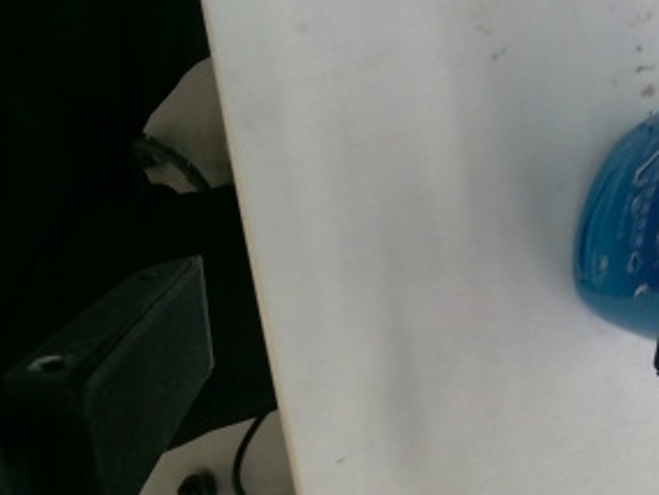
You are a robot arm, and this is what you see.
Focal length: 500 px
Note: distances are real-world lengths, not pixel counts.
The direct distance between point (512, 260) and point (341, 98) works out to 10.3 cm.
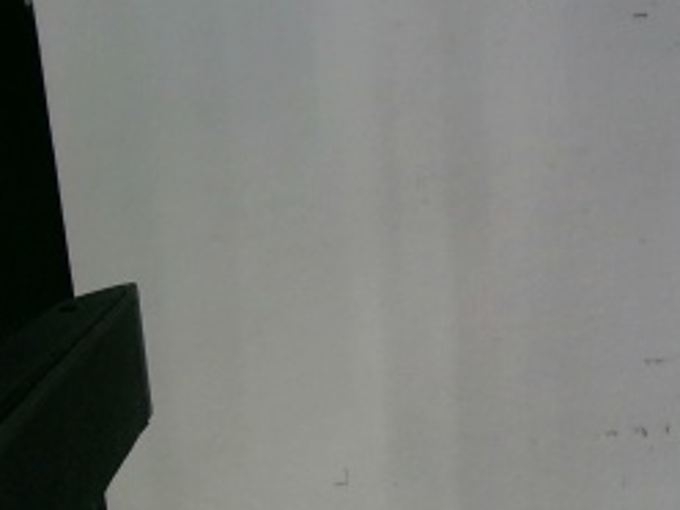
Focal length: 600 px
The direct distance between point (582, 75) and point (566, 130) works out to 2.0 cm.
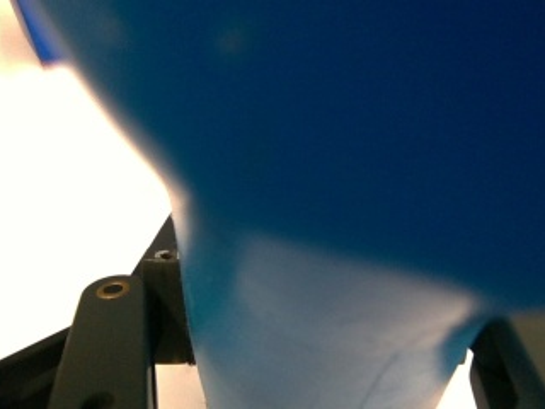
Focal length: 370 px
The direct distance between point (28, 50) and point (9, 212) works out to 21.4 cm.
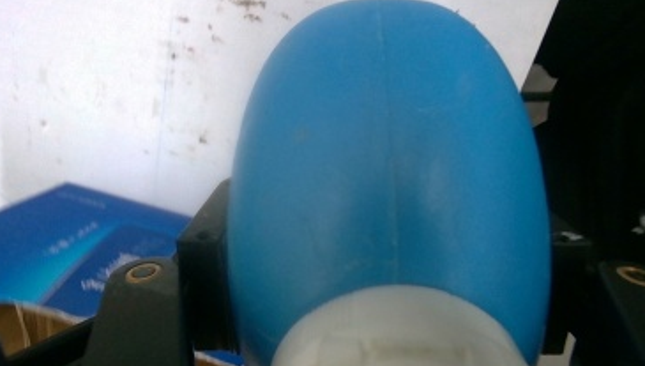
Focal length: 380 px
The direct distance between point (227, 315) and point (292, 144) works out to 3.9 cm.
